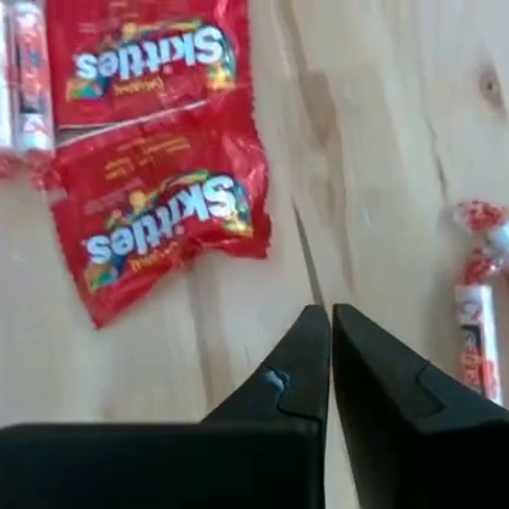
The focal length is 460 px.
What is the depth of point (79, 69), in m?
0.176
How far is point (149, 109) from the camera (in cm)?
16.9
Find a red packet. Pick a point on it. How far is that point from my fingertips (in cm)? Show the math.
Where the fingertips would meet: at (340, 331), depth ≈ 10.9 cm
Red packet: at (150, 57), depth ≈ 17.3 cm
Ahead = object depth − fingertip depth = 17.3 − 10.9 = 6.4 cm
Right of the fingertips ≈ -6.5 cm
Down from the fingertips ≈ -9.3 cm
Total distance = √(ahead² + right² + down²) = √(6.4² + (-6.5)² + (-9.3)²) = 13.0 cm
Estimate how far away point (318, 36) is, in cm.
18.1
